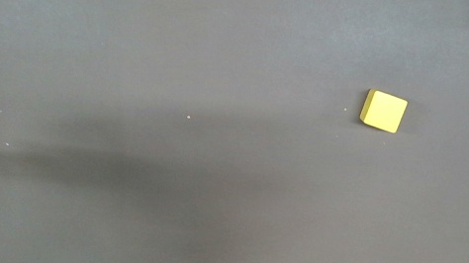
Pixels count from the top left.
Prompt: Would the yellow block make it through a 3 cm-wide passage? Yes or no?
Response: No.

